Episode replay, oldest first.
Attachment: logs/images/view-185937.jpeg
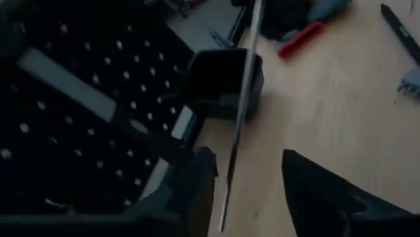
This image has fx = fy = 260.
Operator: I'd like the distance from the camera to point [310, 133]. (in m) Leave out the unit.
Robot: 0.31
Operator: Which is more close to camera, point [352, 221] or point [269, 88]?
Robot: point [352, 221]
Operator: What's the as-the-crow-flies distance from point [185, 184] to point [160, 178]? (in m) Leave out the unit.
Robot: 0.36
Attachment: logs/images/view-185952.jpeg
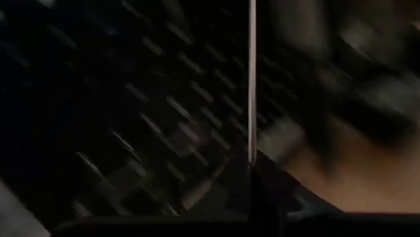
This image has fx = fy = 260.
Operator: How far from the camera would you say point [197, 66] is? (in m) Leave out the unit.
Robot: 0.26
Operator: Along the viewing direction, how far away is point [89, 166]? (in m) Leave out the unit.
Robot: 0.22
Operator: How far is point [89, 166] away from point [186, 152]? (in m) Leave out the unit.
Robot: 0.09
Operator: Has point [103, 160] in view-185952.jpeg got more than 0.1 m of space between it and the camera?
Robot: yes
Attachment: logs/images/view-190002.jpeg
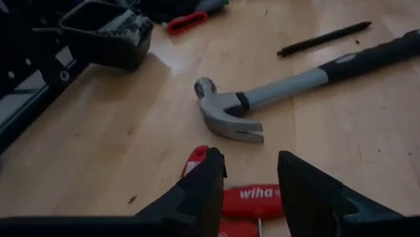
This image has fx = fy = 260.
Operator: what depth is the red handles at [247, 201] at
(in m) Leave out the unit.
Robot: 0.19
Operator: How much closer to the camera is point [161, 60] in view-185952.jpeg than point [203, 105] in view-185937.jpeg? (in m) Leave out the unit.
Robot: 0.13
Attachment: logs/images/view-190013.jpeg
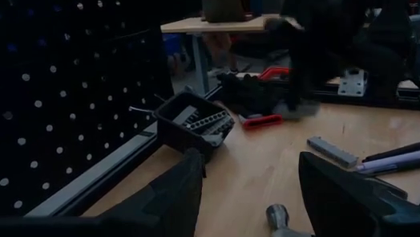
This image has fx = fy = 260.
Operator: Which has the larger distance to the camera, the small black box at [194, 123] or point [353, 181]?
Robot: small black box at [194, 123]
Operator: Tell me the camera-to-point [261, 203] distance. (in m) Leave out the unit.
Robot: 0.33
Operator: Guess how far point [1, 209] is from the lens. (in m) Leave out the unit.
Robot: 0.29
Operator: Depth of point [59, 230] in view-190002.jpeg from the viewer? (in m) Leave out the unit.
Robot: 0.04
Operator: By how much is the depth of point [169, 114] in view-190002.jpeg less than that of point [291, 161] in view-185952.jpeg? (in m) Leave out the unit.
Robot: 0.05
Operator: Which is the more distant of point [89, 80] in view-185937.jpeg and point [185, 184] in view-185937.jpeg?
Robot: point [89, 80] in view-185937.jpeg
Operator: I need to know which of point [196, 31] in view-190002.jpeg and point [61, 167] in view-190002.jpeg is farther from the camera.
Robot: point [196, 31] in view-190002.jpeg
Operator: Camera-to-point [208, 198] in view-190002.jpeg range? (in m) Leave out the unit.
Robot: 0.07
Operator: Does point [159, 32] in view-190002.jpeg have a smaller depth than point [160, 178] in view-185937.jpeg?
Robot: no
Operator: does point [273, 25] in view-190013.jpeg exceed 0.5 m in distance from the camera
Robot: no
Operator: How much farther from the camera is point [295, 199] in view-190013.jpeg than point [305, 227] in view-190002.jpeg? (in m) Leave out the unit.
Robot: 0.25
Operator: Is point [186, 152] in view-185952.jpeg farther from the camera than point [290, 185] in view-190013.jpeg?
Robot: no
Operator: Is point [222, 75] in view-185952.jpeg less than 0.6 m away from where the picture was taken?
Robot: yes
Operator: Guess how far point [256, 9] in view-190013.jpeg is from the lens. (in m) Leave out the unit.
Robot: 2.31
